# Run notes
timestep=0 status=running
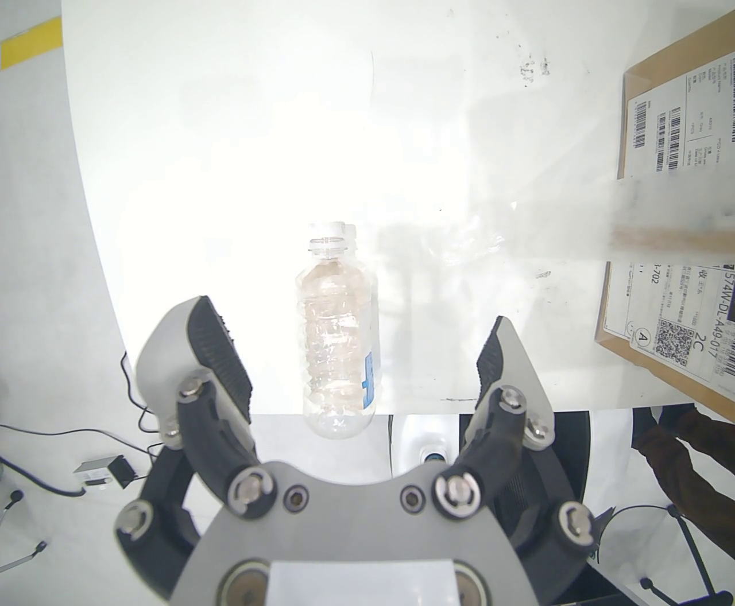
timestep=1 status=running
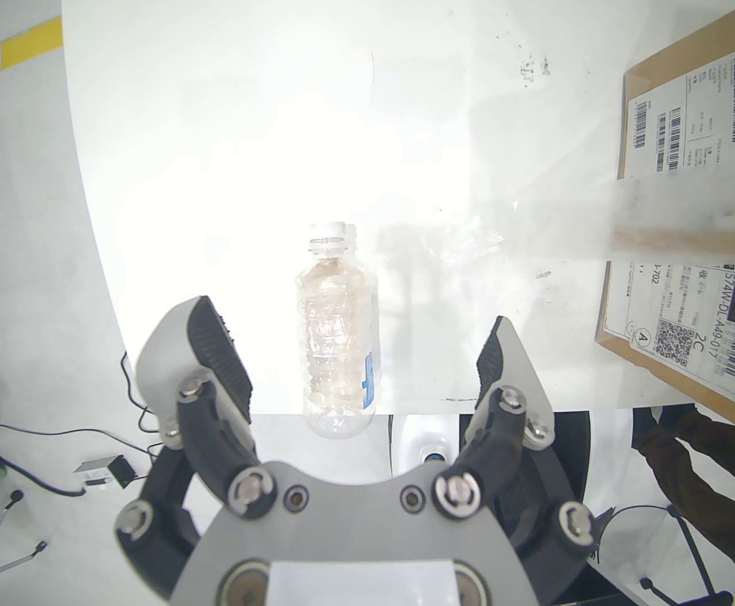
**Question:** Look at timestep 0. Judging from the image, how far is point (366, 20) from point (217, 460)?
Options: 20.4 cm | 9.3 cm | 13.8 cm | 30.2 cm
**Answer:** 30.2 cm

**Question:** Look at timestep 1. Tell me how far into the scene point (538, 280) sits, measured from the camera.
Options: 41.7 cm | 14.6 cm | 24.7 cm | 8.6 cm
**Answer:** 24.7 cm

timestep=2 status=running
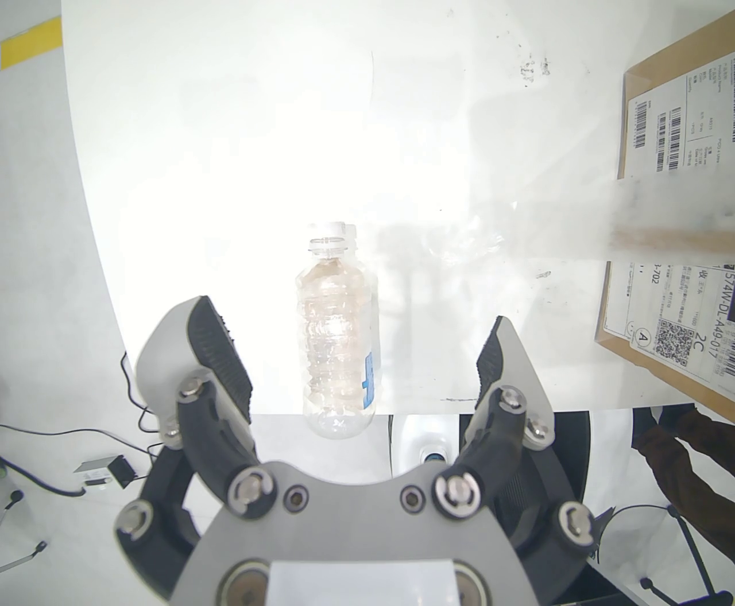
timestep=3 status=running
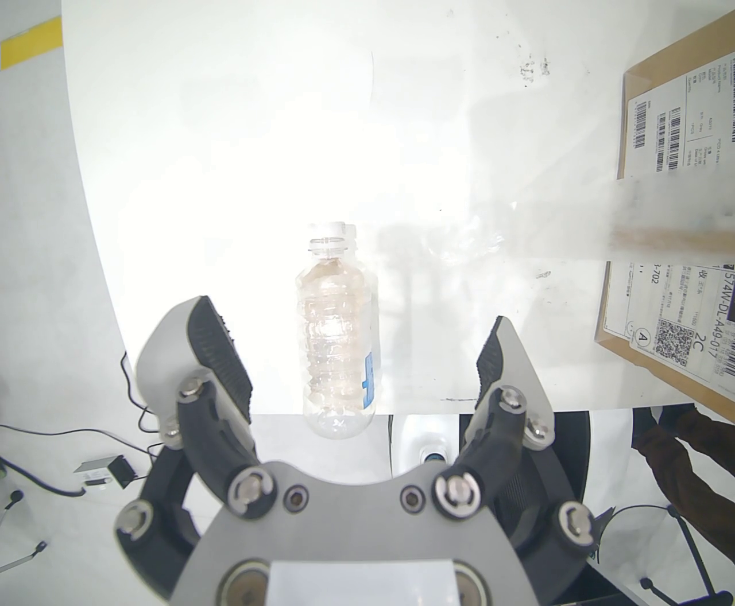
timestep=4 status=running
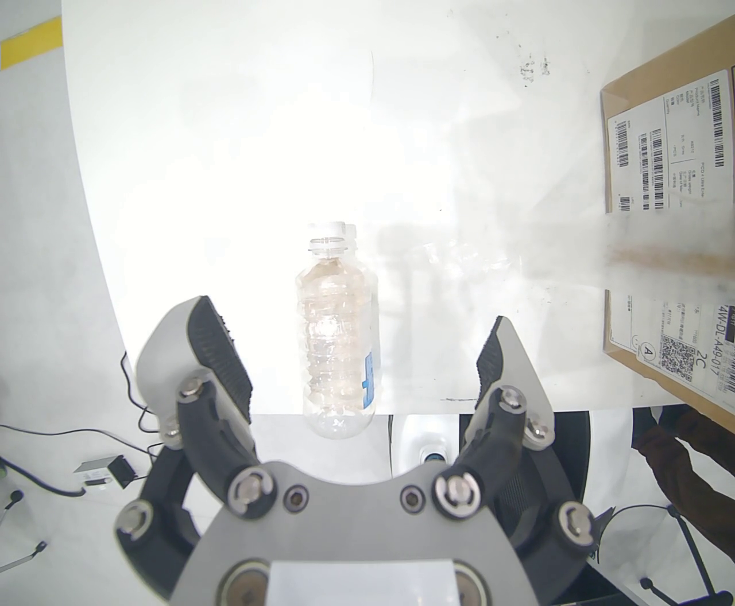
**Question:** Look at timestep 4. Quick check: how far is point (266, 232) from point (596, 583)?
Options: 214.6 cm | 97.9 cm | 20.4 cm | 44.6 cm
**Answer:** 97.9 cm

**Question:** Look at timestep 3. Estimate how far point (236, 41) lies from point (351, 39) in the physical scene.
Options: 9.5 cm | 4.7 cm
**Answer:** 9.5 cm

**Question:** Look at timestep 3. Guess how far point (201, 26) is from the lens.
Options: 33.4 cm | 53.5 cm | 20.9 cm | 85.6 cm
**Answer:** 20.9 cm

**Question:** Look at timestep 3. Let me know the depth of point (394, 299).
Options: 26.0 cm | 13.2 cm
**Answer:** 26.0 cm

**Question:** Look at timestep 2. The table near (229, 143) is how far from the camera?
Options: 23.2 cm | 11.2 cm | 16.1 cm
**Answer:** 23.2 cm

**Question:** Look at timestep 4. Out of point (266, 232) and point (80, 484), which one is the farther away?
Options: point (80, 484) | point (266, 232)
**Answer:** point (80, 484)

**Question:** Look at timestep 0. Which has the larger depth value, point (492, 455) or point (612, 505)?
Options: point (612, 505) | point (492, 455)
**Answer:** point (612, 505)

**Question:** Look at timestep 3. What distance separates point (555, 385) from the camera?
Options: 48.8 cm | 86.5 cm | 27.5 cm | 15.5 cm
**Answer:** 27.5 cm

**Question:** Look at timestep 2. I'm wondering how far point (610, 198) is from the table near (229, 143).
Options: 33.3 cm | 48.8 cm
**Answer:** 33.3 cm

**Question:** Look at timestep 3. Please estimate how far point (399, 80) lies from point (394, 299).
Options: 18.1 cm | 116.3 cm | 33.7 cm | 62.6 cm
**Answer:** 18.1 cm

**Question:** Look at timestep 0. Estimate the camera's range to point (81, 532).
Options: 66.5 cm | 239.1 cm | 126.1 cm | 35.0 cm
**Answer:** 126.1 cm

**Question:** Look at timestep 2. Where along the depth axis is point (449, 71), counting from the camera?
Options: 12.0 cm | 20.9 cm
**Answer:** 20.9 cm

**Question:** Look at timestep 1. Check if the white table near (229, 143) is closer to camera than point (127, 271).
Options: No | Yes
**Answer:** Yes

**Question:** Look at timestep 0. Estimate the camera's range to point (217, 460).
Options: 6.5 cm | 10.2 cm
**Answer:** 6.5 cm

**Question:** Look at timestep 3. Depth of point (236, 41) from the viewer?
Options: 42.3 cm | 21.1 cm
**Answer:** 21.1 cm

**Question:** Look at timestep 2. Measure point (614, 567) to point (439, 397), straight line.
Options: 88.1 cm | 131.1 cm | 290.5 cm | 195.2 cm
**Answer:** 195.2 cm

